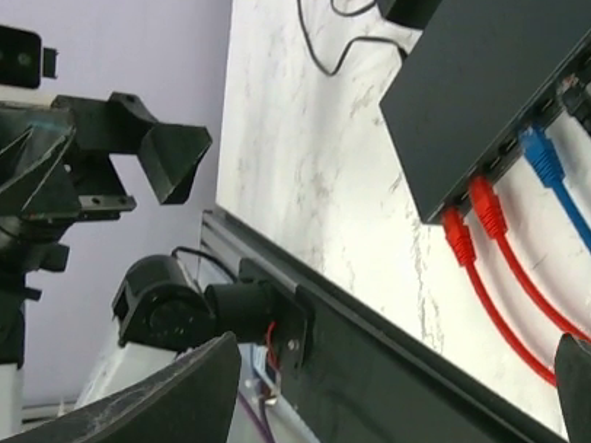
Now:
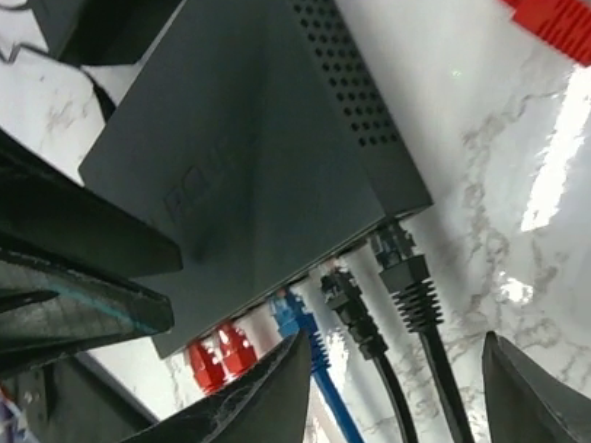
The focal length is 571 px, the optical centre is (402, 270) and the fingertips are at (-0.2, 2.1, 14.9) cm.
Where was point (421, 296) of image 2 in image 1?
out of view
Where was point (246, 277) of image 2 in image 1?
[502, 110]
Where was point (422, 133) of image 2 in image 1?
out of view
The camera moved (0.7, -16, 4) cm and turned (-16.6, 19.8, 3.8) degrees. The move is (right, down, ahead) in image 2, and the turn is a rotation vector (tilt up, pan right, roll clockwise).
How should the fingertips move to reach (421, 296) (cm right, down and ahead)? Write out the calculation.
Same point in image 1: out of view, so can't triangulate
Depth by eye: about 17.2 cm
Right of the camera = (x - centre x) * depth / focal length = (421 - 402) * 17.2 / 571 = 0.6 cm
Down from the camera = (y - centre y) * depth / focal length = (296 - 270) * 17.2 / 571 = 0.8 cm
From the fingertips = (right, down, depth) - fingertips = (0.6, 0.8, 17.2) - (-0.2, 2.1, 14.9) = (0.8, -1.3, 2.3) cm
Between the fingers? no
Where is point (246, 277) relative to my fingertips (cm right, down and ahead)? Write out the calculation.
Same point in image 1: (502, 110)
Lens distortion: small
Without the rotation = (502, 110) rotated by (16.6, -19.8, -3.8) degrees = (283, -93)
Parallax in y = -93 - 277 = -370 px
Pixels from centre = -93 - 270 = -363 px
Depth = (focal length * move down - pixels from centre * move ahead) / parallax = (571 * (-16) - (-363) * 4) / (-370) = (-9136 - (-1452)) / (-370) = -7684 / (-370) = 20.8 cm
Right of the camera = (x - centre x) * depth / focal length = (246 - 402) * 20.8 / 571 = -5.7 cm
Down from the camera = (y - centre y) * depth / focal length = (277 - 270) * 20.8 / 571 = 0.3 cm
From the fingertips = (right, down, depth) - fingertips = (-5.7, 0.3, 20.8) - (-0.2, 2.1, 14.9) = (-5.5, -1.8, 5.9) cm
Between the fingers? no
